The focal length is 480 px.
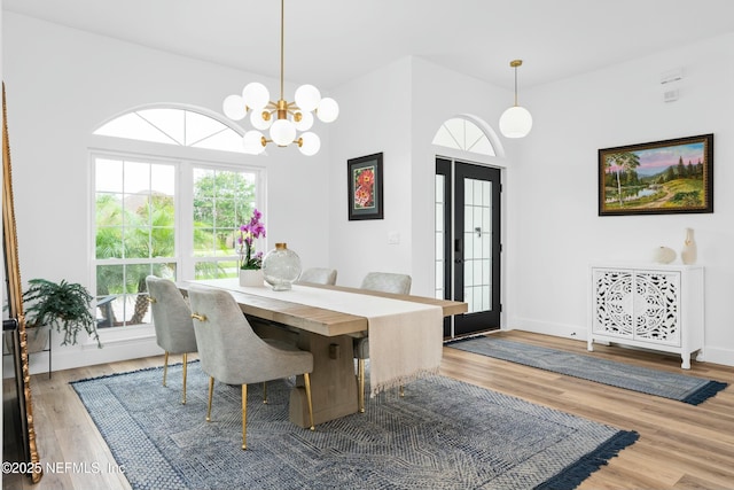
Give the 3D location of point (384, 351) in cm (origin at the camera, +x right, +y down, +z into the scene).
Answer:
(8, 50, 228)

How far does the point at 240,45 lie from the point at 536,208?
3548 millimetres

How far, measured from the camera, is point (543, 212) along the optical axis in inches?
213

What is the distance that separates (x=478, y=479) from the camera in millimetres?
2164

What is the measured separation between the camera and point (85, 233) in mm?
4035

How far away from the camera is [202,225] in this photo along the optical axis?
4.74 m

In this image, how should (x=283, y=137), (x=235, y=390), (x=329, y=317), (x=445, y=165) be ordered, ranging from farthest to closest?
(x=445, y=165) → (x=235, y=390) → (x=283, y=137) → (x=329, y=317)

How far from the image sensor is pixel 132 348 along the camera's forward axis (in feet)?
14.1

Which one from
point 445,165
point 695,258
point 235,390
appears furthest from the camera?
point 445,165

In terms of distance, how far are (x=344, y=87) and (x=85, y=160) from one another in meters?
2.67

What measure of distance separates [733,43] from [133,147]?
5204mm

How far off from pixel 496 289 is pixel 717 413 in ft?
9.10

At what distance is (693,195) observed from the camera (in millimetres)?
4254

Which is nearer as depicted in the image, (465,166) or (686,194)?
(686,194)

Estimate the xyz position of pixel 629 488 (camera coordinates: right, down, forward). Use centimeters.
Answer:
(113, 105, 209)

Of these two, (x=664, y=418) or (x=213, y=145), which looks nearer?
(x=664, y=418)

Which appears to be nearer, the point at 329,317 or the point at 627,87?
the point at 329,317

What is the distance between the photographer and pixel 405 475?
2.19 metres

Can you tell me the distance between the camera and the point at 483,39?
13.8 feet

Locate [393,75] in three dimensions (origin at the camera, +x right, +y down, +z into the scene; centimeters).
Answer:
(26, -166, 472)

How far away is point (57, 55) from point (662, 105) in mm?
5269

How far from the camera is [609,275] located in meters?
4.39

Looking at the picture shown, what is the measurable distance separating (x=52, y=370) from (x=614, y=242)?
5.17 m
